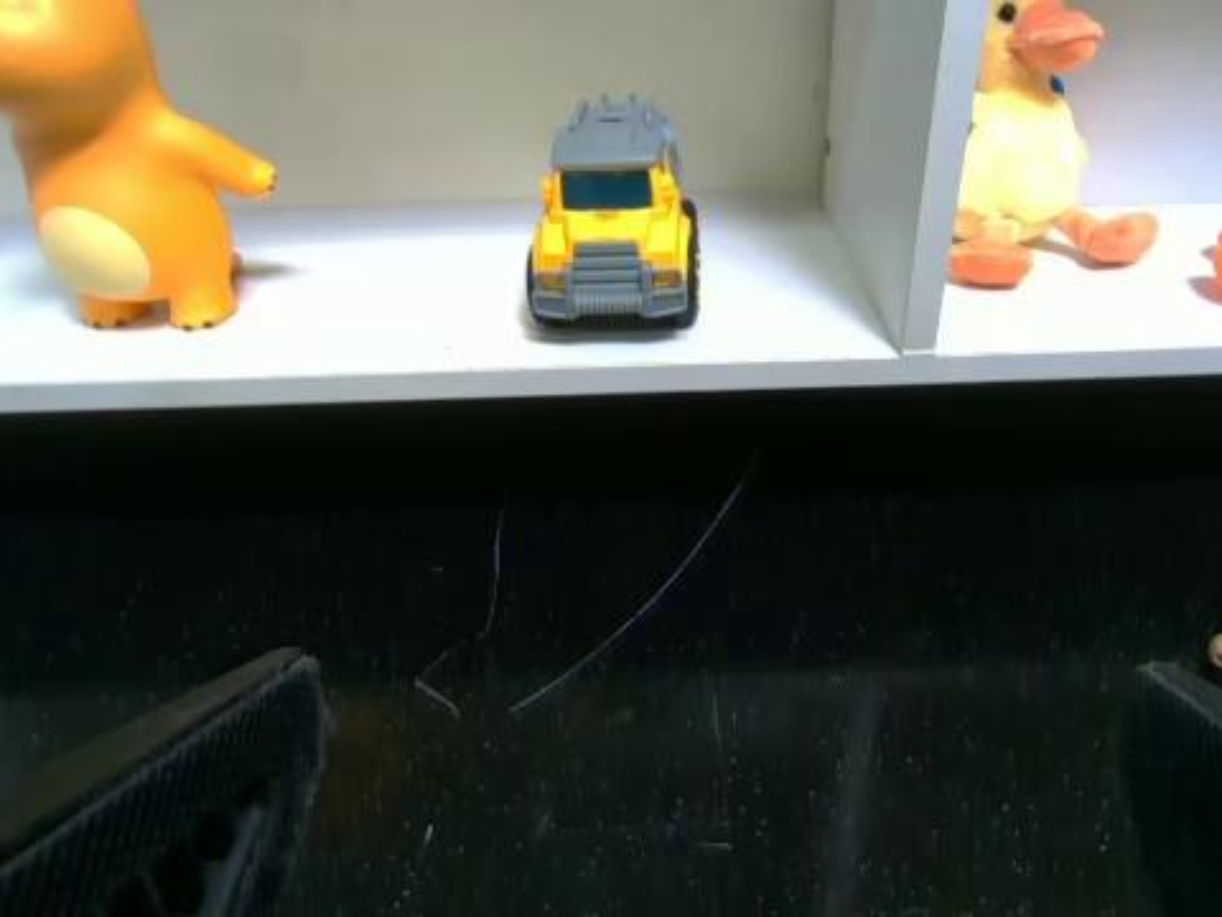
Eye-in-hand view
Reading the image from its left edge, does the yellow truck come later than the orange toy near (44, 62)?
yes
To find the orange toy in the image after spotting the yellow truck, should I look right or left?
left
